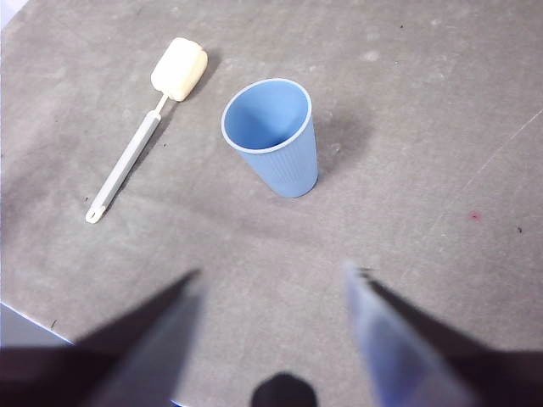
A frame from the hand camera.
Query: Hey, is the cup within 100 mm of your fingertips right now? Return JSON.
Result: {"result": false}
